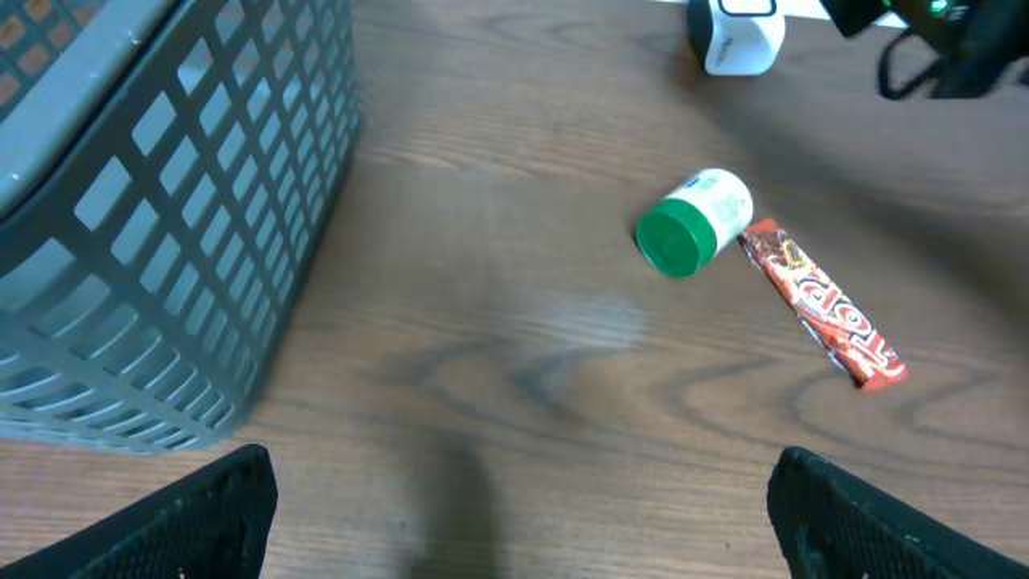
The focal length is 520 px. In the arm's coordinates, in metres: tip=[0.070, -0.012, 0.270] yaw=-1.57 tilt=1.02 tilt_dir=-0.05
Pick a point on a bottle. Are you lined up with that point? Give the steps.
Bottle: pixel (701, 216)
Where the gripper would land, going straight down: below the picture
Error right in the picture ≈ 0.166 m
Error up in the picture ≈ 0.255 m
Picture right, in the arm's axes = (cos(yaw), sin(yaw)) = (cos(-1.57), sin(-1.57)) = (0.001, -1.000)
Picture up, in the arm's axes = (-sin(yaw), cos(yaw)) = (1.000, 0.001)
Move = error right × picture right + error up × picture up = 0.166 × (0.001, -1.000) + 0.255 × (1.000, 0.001) = (0.255, -0.166) m
New position = tip + move = (0.070, -0.012) + (0.255, -0.166) = (0.325, -0.178) m
Distance to move = √(0.255² + (-0.166)²) = 0.304 m
Lined up (within 0.02 m)? 0.304 ≥ 0.02, so no
